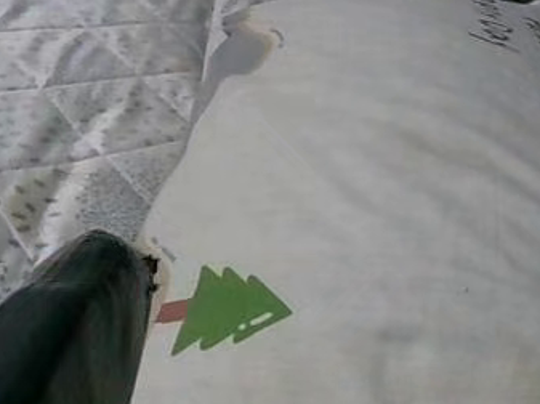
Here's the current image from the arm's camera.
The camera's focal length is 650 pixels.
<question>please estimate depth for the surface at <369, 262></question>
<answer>24.0 centimetres.</answer>
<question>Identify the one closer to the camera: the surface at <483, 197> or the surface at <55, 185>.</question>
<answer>The surface at <483, 197>.</answer>
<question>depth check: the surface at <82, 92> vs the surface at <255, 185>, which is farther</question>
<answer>The surface at <82, 92>.</answer>
